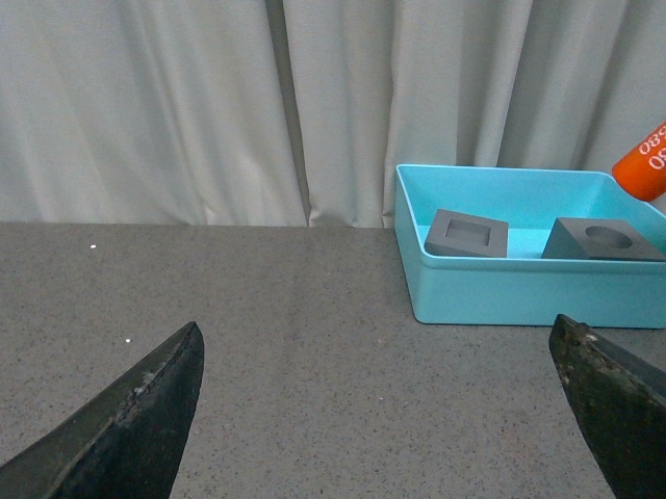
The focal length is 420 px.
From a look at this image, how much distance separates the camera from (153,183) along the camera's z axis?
61.3cm

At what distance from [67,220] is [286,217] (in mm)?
349

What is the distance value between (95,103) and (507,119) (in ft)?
1.880

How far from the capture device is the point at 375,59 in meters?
0.539

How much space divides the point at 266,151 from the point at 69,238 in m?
0.326

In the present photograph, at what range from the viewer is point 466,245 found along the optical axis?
0.469 m

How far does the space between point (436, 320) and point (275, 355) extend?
0.187 meters

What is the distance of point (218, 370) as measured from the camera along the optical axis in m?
0.421

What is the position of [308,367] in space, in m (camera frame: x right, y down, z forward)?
(-0.025, 0.115, 0.428)

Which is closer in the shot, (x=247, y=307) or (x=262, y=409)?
(x=262, y=409)

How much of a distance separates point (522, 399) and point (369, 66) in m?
0.436

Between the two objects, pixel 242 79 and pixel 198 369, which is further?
pixel 242 79

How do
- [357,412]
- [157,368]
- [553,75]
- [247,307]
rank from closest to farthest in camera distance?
1. [157,368]
2. [357,412]
3. [247,307]
4. [553,75]

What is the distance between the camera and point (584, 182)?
629 millimetres

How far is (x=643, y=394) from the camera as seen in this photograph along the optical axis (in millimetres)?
73

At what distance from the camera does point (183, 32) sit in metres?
0.509

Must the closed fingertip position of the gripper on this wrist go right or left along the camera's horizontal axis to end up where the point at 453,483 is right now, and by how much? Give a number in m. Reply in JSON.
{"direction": "right", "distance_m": 0.087}

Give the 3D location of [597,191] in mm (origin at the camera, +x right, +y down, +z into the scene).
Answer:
(406, -98, 631)

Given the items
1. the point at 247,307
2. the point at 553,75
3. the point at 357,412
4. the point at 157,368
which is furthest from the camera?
the point at 553,75

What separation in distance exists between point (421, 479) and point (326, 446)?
3.26 inches

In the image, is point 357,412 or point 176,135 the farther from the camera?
point 176,135

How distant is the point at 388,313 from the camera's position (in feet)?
1.641

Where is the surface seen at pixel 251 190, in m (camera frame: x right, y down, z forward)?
(-0.124, -0.099, 0.634)

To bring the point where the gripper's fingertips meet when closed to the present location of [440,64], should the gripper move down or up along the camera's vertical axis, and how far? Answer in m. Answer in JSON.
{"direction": "up", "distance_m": 0.261}

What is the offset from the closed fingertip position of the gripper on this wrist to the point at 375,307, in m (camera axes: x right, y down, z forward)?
(0.042, 0.044, 0.407)

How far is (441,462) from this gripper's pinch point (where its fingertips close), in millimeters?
301

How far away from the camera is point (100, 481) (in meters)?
0.062
